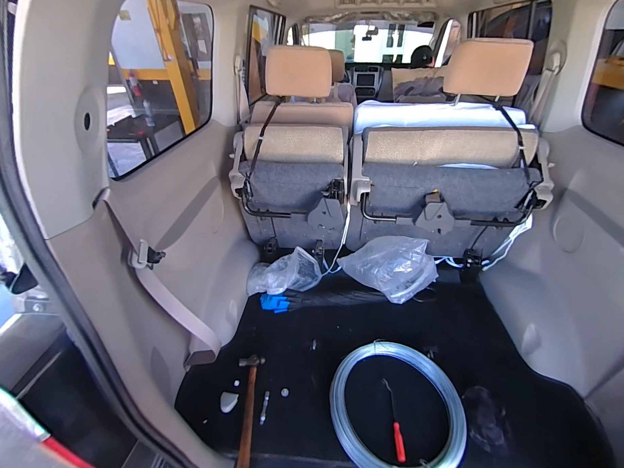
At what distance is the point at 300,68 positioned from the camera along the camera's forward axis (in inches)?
44.77

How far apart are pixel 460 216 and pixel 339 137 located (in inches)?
23.21

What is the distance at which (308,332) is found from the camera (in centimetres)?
113.3

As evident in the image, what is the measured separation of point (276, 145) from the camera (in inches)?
43.68

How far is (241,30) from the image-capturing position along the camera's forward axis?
108.1cm

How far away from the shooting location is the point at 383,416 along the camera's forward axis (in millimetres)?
874

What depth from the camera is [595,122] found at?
102.0cm

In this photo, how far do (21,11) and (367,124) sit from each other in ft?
3.54

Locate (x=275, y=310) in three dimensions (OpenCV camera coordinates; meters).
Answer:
(-0.163, 0.335, 1.179)

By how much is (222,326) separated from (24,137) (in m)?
0.87

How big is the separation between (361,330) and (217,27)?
1.33 metres

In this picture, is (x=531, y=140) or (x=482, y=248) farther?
(x=482, y=248)

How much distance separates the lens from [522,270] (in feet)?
3.81

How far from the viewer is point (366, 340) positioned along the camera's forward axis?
113.7cm

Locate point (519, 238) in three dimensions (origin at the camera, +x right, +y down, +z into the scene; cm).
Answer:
(91.5, 1.9, 117.8)

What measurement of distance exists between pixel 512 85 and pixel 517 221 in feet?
1.74

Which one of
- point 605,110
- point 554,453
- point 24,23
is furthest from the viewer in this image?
point 605,110

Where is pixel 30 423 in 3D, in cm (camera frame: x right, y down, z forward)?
(-44.6, 30.1, 42.3)

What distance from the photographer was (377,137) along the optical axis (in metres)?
1.04

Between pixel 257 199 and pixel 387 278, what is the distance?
648 millimetres

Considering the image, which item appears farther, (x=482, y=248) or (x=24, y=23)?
(x=482, y=248)

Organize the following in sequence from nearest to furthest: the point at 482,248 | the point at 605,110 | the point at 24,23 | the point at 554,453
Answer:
1. the point at 24,23
2. the point at 554,453
3. the point at 605,110
4. the point at 482,248

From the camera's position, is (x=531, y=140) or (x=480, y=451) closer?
(x=480, y=451)
